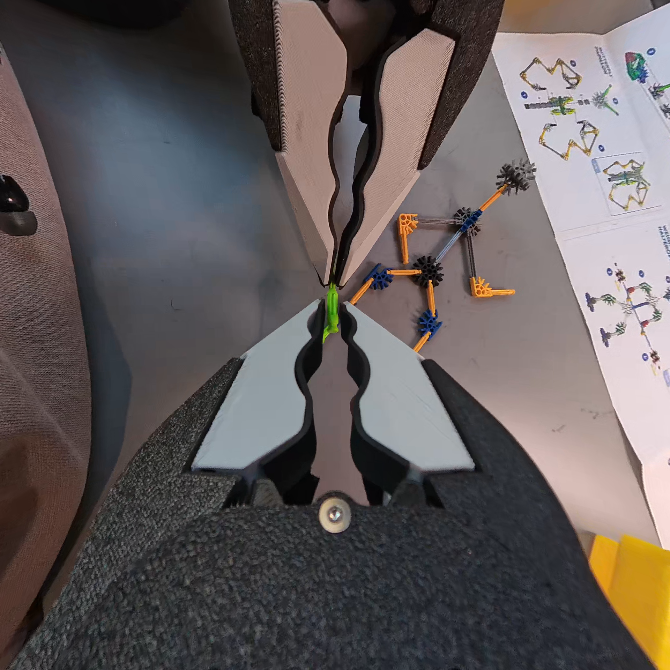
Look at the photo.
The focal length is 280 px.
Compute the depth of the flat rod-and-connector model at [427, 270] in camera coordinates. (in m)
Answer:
The camera is 0.194 meters from the flat rod-and-connector model at [427, 270].
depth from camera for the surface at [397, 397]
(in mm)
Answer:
Looks like 82 millimeters.
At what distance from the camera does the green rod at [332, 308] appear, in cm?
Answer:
14.4 centimeters.
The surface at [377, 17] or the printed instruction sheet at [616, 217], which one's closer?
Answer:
I'd say the surface at [377, 17].
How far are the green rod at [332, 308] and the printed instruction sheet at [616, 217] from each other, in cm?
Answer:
Best guess: 28.8 centimeters.
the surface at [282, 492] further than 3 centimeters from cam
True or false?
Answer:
true
